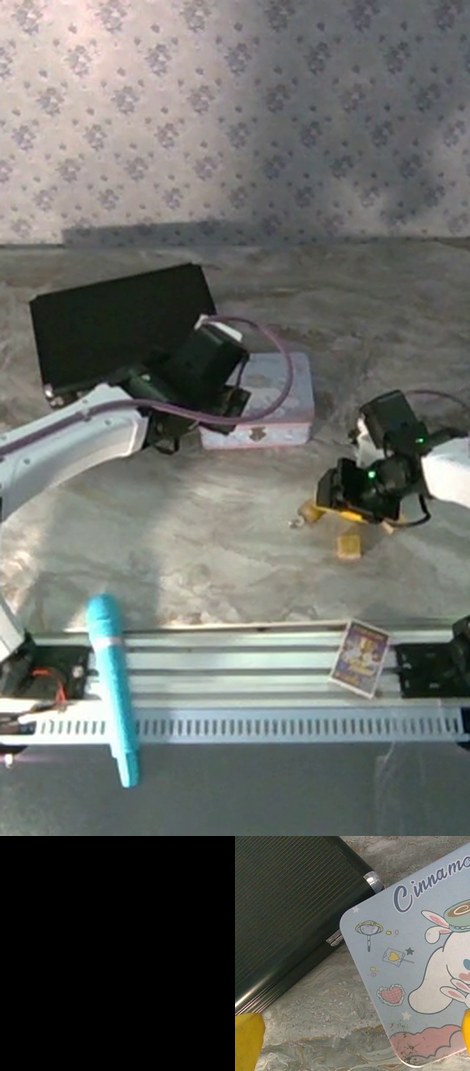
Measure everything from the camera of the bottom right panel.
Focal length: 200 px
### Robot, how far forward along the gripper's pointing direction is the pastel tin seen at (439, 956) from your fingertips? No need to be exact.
6 cm

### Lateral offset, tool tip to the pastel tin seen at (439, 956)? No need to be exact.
6 cm right

